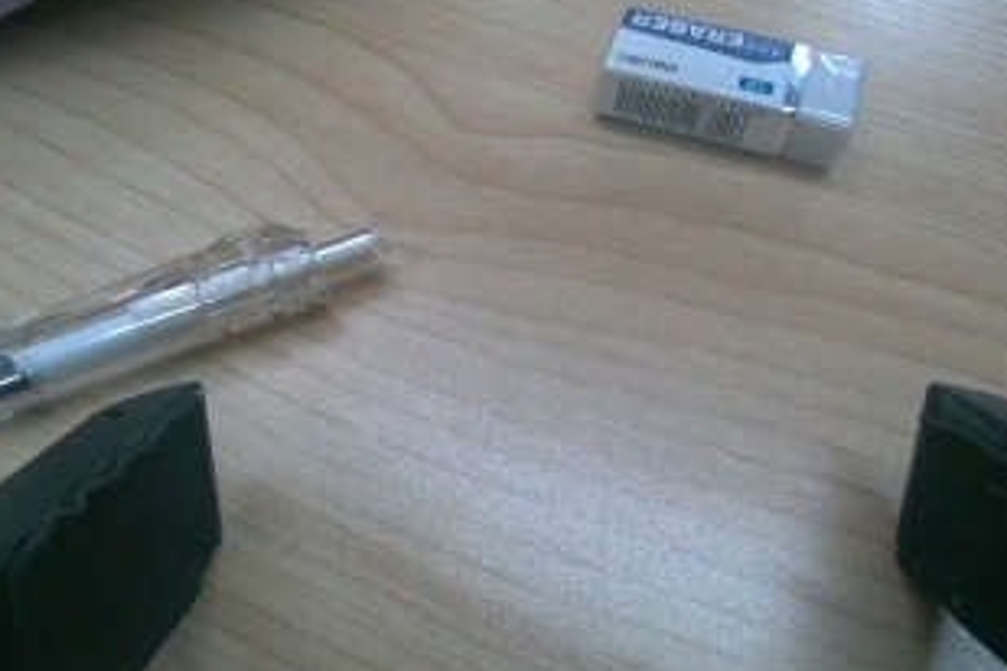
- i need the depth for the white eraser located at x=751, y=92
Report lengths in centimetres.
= 12.0
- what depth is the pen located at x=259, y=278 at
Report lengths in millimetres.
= 105
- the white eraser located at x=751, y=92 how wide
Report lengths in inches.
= 0.8
